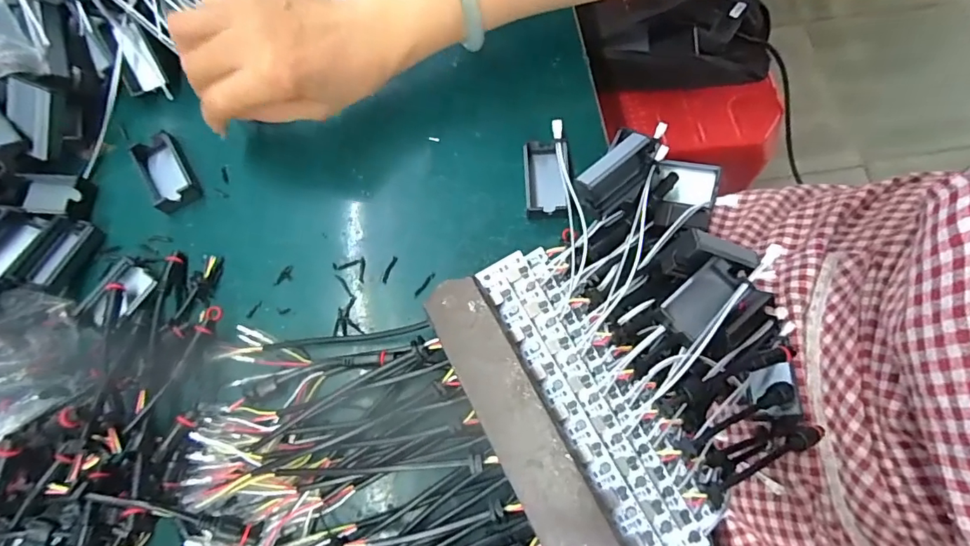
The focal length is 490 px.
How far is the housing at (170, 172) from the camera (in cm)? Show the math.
Opposite edges: (152, 137), (186, 205)
True span ≈ 5.4 cm
Span in the image = √((186 - 152)² + (205 - 137)²) = 76 px
Distance from the camera = focal length × true span / span in the image = 490 × 5.4 / 76 = 34.8 cm
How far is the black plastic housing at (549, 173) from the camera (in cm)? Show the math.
Opposite edges: (546, 142), (549, 215)
True span ≈ 5.0 cm
Span in the image = √((549 - 546)² + (215 - 142)²) = 73 px
Distance from the camera = focal length × true span / span in the image = 490 × 5.0 / 73 = 33.6 cm
